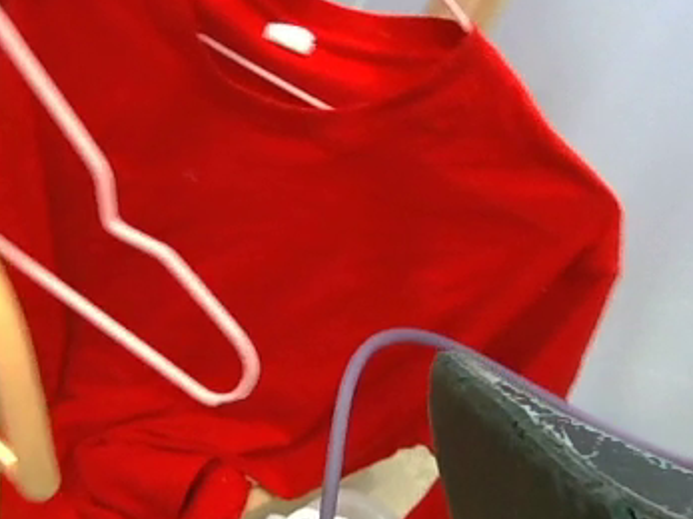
Measured from the camera, the point at 290,490 is 595mm away.
The distance between the camera and the point at 224,70 comes out to 460mm.
The depth of the point at 320,250 is 504mm.
The Euclidean distance from the point at 484,438 to the point at 280,408 measures 477mm.
The point at 484,438 appears at a camera distance of 121mm.
The straight-line distance between the point at 224,70 and the point at 2,4 is 158mm.
The range from the camera to the point at 280,408 is 585mm.
